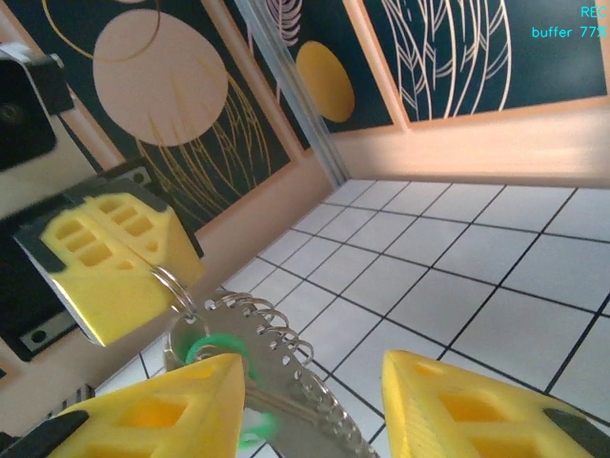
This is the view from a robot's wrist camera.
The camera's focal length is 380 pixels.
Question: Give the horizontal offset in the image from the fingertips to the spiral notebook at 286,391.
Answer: left 1.0 centimeters

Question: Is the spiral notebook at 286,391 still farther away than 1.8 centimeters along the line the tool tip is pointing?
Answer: yep

